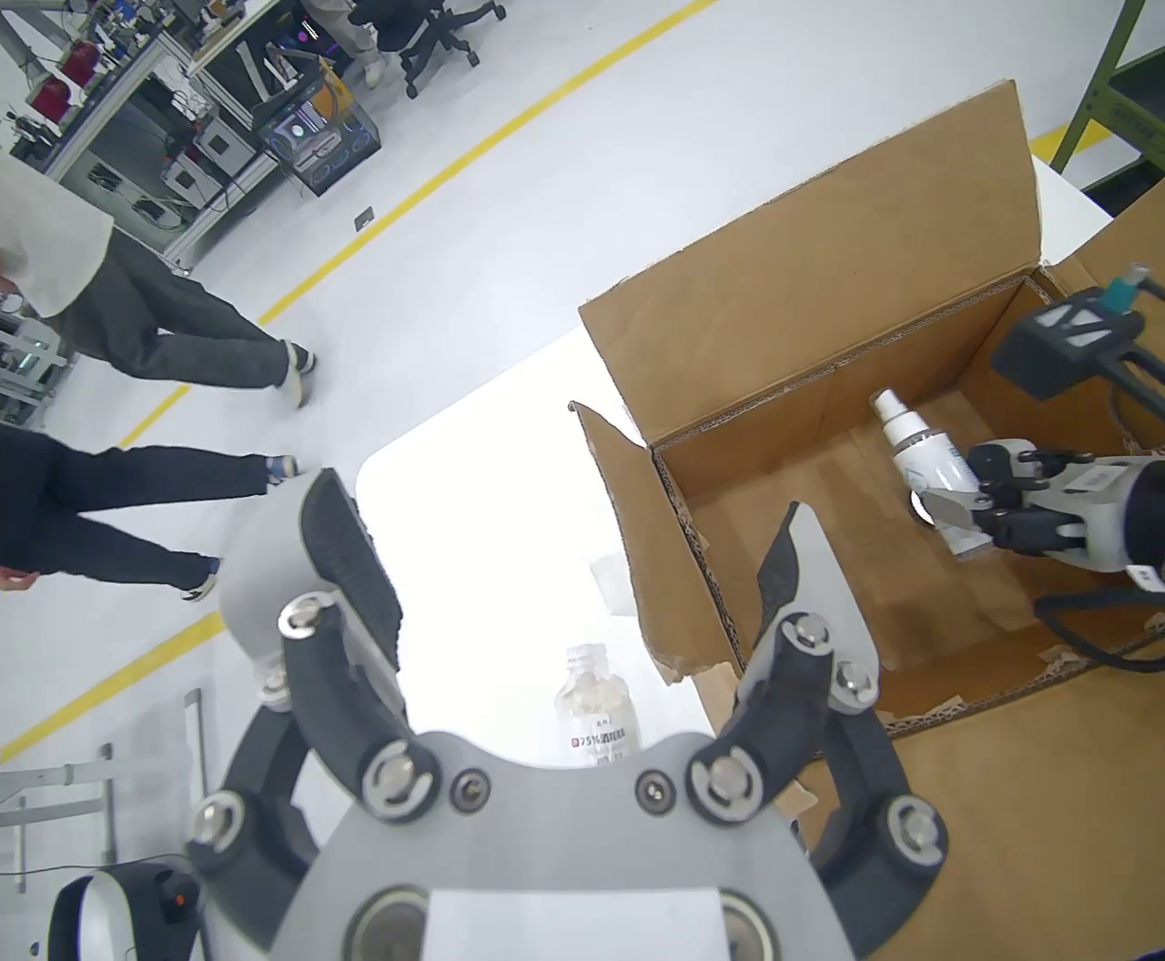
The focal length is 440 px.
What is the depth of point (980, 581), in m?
0.358
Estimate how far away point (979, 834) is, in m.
0.193
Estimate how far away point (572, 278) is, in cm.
149.0
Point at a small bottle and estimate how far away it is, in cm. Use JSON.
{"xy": [596, 712], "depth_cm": 45.4}
